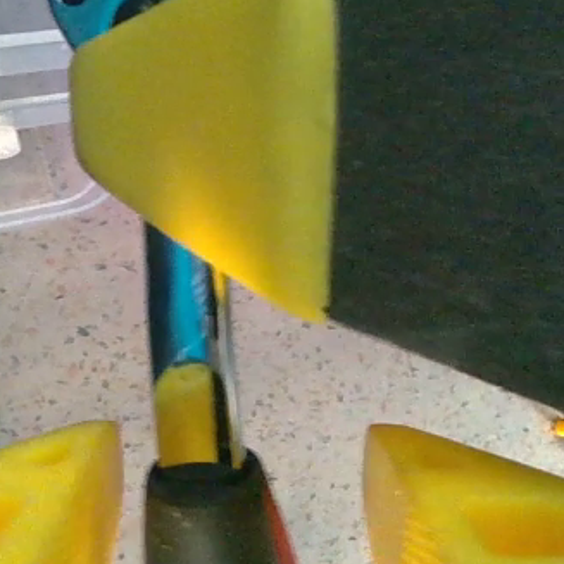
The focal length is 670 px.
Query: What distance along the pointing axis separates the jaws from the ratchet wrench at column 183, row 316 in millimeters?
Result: 5
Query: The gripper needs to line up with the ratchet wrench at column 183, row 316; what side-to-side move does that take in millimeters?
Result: 8 to the left
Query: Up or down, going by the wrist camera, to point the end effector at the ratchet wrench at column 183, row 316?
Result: up
